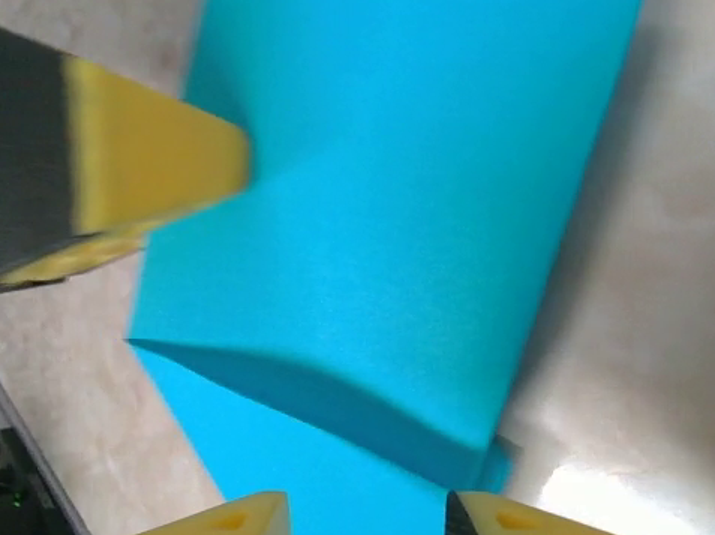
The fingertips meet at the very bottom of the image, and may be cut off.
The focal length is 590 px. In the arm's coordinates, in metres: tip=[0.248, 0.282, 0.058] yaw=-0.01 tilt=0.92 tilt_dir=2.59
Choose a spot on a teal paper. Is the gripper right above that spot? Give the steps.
Teal paper: at (420, 102)
Going straight down, the gripper lands at: (544, 455)
Error right in the picture ≈ -0.014 m
Error up in the picture ≈ 0.074 m
Picture right, in the arm's axes = (cos(yaw), sin(yaw)) = (cos(-0.01), sin(-0.01)) = (1.000, -0.010)
Picture up, in the arm's axes = (-sin(yaw), cos(yaw)) = (0.010, 1.000)
Move = error right × picture right + error up × picture up = -0.014 × (1.000, -0.010) + 0.074 × (0.010, 1.000) = (-0.013, 0.074) m
Goal = tip + move = (0.248, 0.282) + (-0.013, 0.074) = (0.235, 0.356) m
Length of the move = √((-0.013)² + 0.074²) = 0.075 m
Lined up (within 0.02 m)? 0.075 ≥ 0.02, so no
